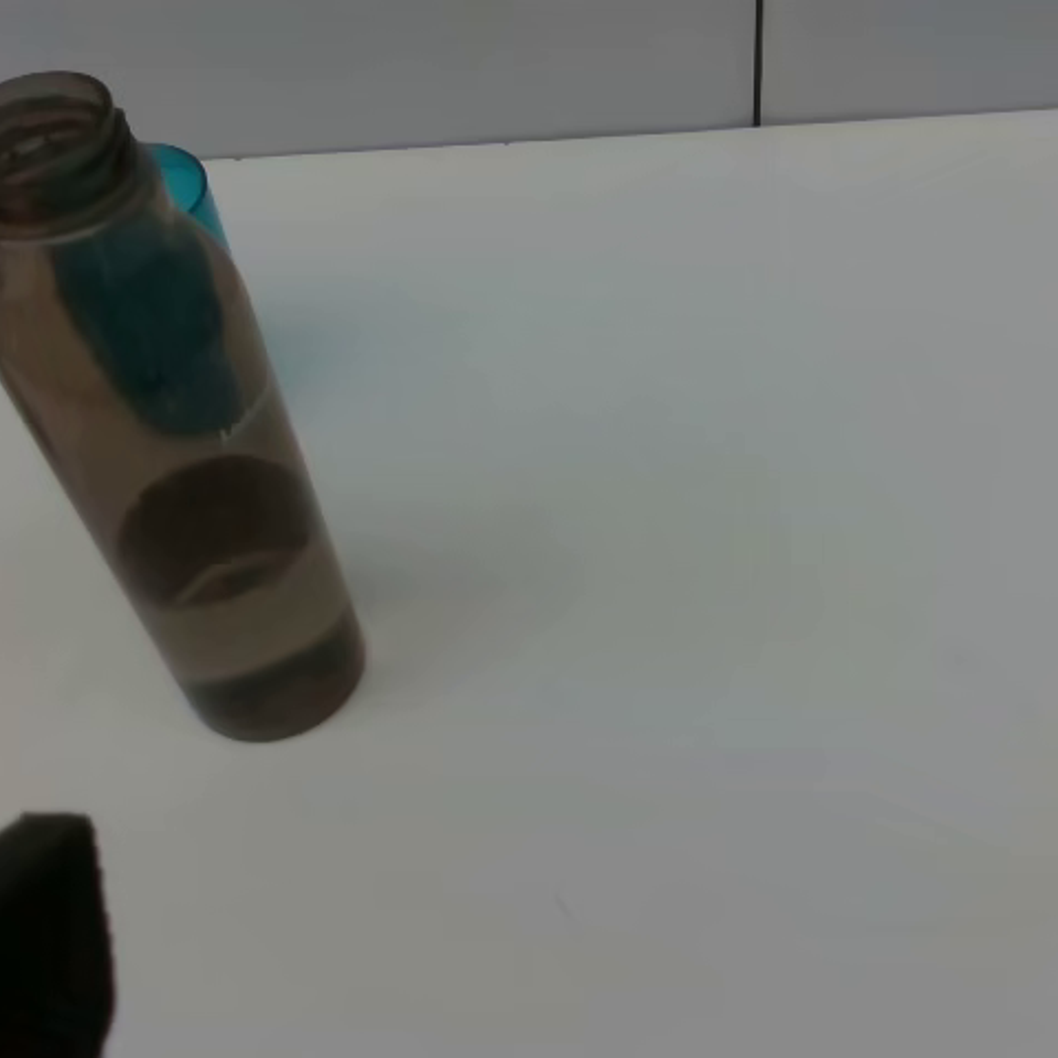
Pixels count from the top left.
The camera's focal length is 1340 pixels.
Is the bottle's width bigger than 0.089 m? No
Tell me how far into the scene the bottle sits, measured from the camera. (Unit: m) Roughly 0.327 m.
